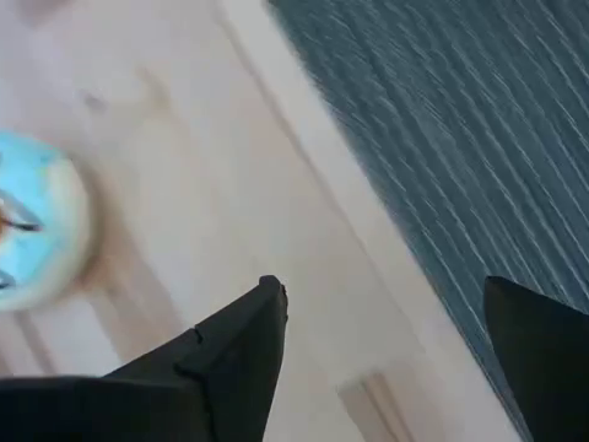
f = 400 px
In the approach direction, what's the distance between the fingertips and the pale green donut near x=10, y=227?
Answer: It's 0.062 meters.
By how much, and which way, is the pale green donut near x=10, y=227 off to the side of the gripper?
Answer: Around 0.156 meters to the left.
